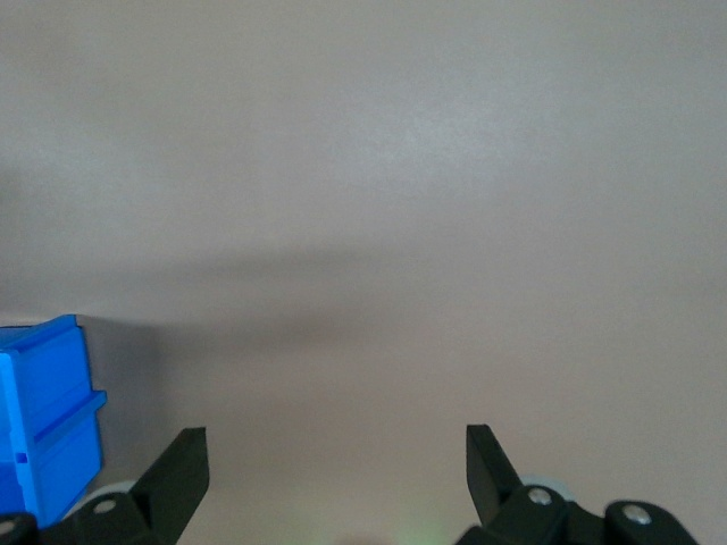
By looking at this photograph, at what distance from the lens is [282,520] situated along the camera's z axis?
0.670 meters

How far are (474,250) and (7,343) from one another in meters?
0.572

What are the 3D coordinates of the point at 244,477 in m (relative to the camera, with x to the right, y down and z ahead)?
(-0.182, 0.305, 0.656)

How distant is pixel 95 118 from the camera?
0.559 m

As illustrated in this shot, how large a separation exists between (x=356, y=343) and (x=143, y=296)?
0.301m

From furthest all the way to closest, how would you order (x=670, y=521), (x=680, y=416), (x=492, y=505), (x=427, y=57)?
(x=680, y=416) > (x=427, y=57) > (x=492, y=505) > (x=670, y=521)

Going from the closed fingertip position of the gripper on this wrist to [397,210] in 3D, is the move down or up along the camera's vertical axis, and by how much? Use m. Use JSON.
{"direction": "up", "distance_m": 0.143}

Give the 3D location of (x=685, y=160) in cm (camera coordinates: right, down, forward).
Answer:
(41.3, -14.7, 56.3)

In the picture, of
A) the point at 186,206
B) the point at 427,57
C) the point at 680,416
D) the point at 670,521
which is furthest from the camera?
the point at 680,416

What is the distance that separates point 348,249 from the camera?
58.9 centimetres

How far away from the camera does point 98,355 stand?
0.621m

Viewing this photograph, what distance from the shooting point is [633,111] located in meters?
0.552

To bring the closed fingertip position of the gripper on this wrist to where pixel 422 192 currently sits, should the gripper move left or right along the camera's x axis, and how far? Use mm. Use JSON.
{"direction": "right", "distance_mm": 83}

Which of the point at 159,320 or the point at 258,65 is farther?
the point at 159,320

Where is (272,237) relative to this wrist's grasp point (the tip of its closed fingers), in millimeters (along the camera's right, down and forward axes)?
(-115, -108, 423)

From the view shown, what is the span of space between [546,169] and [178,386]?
588mm

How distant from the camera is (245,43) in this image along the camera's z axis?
0.540m

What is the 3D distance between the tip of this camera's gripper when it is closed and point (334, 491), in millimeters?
564

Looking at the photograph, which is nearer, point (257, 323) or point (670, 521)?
point (670, 521)

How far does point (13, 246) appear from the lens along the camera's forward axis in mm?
592

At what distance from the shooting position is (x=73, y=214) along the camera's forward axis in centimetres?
58.2

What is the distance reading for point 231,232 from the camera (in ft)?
1.923

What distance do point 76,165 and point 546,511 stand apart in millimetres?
662

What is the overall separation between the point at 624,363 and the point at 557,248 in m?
0.197

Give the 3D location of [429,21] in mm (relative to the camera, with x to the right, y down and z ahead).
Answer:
(78, -310, 534)

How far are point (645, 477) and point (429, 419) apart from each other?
13.33 inches

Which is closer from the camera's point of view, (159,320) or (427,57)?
(427,57)
